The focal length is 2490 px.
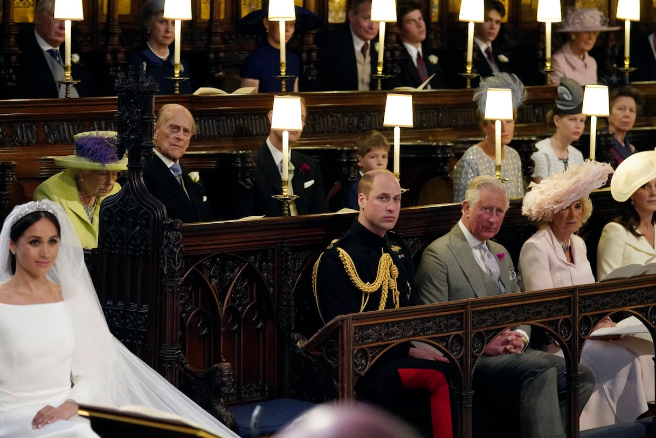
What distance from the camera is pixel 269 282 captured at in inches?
395

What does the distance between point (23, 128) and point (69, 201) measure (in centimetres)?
138

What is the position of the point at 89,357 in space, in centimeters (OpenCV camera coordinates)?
(-81, 47, 846)

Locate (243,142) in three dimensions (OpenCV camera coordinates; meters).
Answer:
(-0.48, -0.44, 14.10)

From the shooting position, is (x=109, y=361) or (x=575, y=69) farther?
(x=575, y=69)

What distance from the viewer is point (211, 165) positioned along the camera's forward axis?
12887 millimetres

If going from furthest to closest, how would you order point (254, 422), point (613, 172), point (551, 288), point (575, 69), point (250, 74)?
point (575, 69)
point (250, 74)
point (613, 172)
point (551, 288)
point (254, 422)

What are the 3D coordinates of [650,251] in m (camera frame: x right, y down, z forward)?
(1.56, 0.16, 12.03)

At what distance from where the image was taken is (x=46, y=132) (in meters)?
12.7

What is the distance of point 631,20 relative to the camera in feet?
68.1

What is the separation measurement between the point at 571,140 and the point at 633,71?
472 cm

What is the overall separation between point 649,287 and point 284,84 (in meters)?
4.58

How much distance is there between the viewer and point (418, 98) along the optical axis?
15709mm

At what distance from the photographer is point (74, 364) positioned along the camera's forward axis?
8.41 m

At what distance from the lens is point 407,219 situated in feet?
36.2

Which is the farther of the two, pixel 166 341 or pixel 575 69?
pixel 575 69

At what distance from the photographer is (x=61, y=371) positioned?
27.2 ft

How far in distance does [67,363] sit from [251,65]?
25.1 ft

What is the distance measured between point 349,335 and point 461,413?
0.87 m

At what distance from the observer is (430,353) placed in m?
10.0

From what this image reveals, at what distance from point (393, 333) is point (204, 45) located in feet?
31.9

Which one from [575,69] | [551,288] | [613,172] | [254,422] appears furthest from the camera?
[575,69]
